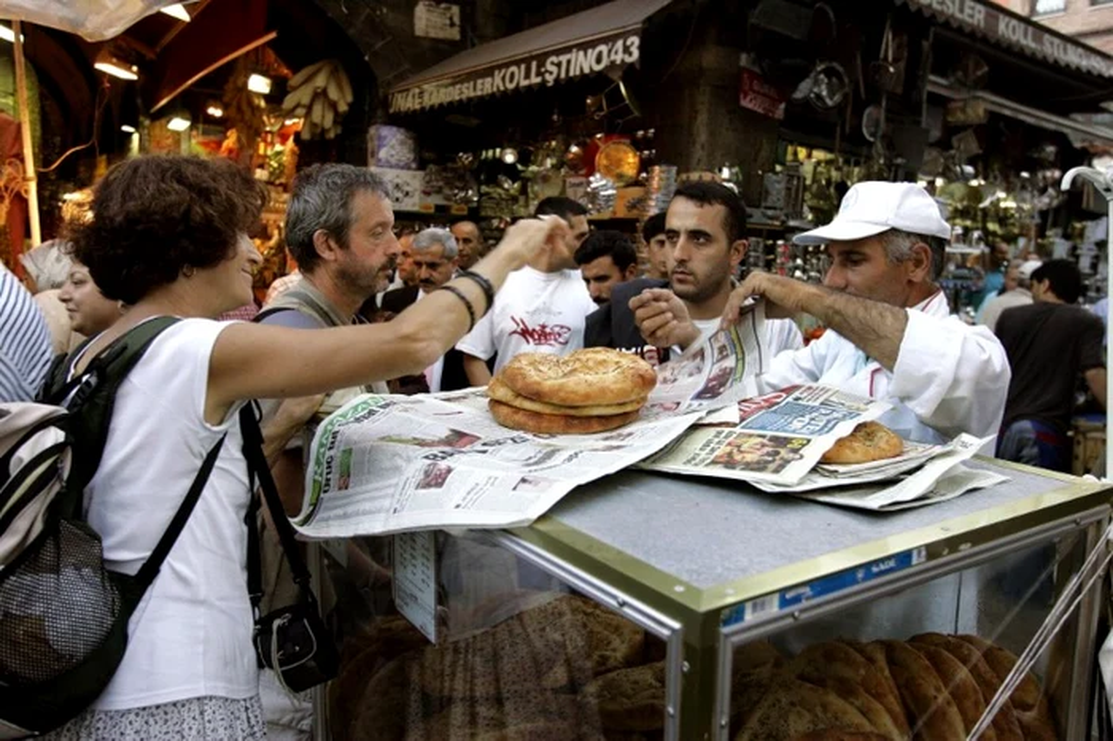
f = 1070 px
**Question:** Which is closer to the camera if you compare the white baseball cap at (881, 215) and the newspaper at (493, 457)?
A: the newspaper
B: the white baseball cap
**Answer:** A

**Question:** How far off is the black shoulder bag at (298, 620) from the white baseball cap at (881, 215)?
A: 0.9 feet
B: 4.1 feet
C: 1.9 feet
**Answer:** B

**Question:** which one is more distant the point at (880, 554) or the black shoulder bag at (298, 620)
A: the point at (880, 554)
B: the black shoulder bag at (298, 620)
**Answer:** B

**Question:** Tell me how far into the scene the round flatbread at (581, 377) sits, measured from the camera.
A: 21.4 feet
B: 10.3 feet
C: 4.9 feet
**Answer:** C

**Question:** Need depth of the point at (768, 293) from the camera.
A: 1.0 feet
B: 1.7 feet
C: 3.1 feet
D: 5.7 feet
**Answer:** D

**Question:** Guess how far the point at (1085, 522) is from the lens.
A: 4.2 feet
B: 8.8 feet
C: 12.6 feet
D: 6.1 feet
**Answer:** A

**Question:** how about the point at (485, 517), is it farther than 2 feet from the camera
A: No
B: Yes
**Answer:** B

